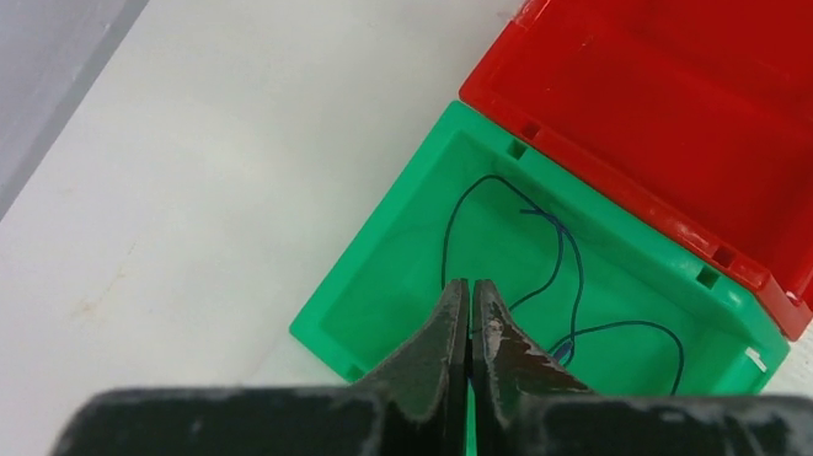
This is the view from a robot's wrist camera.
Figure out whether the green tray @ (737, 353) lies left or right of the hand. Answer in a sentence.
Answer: In this image, the green tray @ (737, 353) sits on the gripper's right.
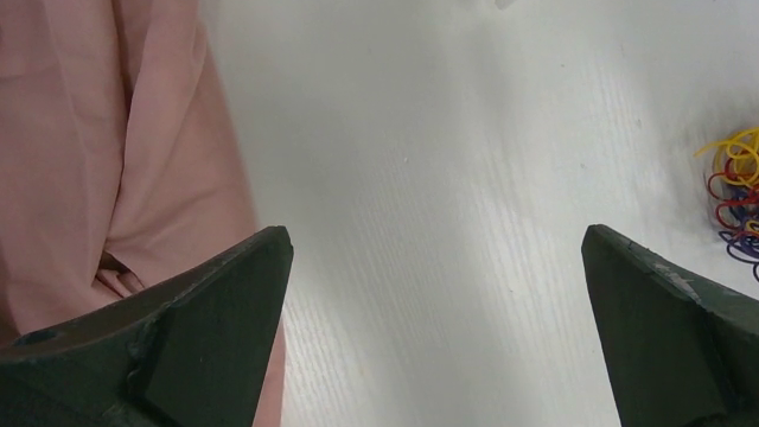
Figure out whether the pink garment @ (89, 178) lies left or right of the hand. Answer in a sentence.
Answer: In this image, the pink garment @ (89, 178) sits on the gripper's left.
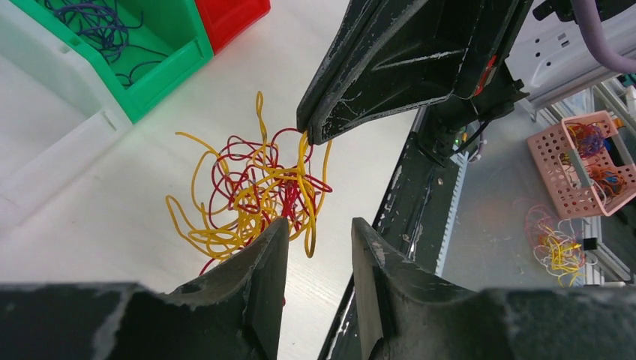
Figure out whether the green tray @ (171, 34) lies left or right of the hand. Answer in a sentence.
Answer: In this image, the green tray @ (171, 34) sits on the gripper's left.
